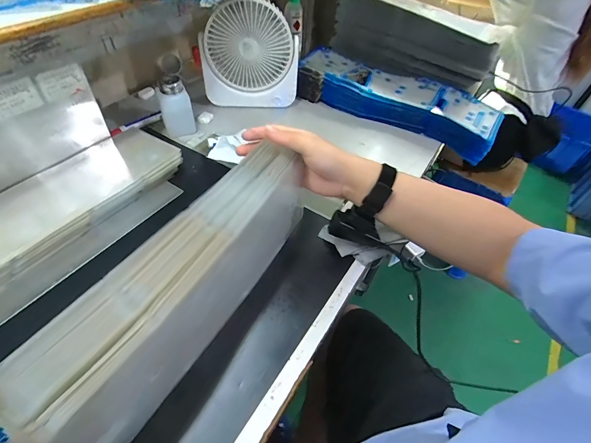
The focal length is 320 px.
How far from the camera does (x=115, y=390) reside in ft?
0.787

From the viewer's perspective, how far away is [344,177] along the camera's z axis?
15.91 inches

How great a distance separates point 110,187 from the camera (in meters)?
0.487

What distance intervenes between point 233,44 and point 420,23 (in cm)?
42.0

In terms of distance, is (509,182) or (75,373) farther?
(509,182)

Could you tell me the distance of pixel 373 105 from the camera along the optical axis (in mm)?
708

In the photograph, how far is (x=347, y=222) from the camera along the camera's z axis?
0.419 m

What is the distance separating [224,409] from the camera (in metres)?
0.329

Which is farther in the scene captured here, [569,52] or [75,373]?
[569,52]

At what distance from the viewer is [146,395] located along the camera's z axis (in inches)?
11.27

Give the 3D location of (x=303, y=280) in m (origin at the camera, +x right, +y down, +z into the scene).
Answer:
(0.010, 0.082, 0.436)

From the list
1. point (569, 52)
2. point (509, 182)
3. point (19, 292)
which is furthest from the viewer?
point (509, 182)

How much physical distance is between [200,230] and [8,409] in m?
0.182

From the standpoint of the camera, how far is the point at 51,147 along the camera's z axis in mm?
476

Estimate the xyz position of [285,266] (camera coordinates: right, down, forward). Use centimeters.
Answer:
(-1.4, 6.3, 44.5)

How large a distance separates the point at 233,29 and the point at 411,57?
0.433 metres

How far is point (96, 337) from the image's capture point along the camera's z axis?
238 mm

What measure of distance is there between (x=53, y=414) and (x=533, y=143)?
1576mm

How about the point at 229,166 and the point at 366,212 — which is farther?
the point at 229,166

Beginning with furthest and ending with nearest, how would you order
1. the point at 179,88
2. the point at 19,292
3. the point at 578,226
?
the point at 578,226 → the point at 179,88 → the point at 19,292

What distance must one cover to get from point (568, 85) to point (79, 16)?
4.700 feet

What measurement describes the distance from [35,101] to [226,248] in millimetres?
373

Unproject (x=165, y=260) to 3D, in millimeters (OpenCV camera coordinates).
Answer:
(-119, 35, 291)
